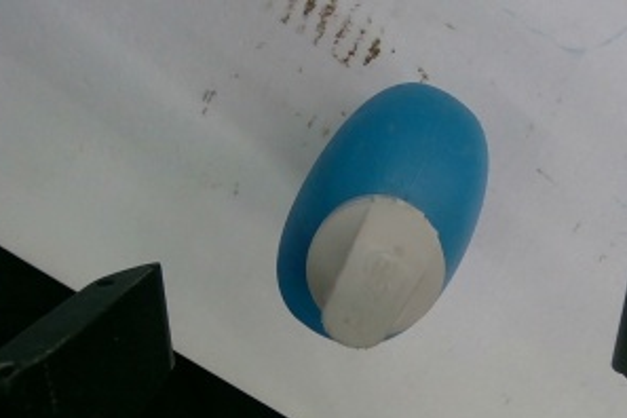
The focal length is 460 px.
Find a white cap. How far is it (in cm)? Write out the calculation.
Position in the image: (374, 269)
Endpoints: (313, 292), (441, 243)
Apparent size = sqrt((441 - 313)**2 + (292 - 243)**2) = 137 px
Physical size ~ 3.1 cm
Distance = focal length * physical size / apparent size = 460 * 3.1 / 137 = 10.4 cm
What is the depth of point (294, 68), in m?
0.276
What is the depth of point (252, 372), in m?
0.324
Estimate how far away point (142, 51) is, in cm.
27.6
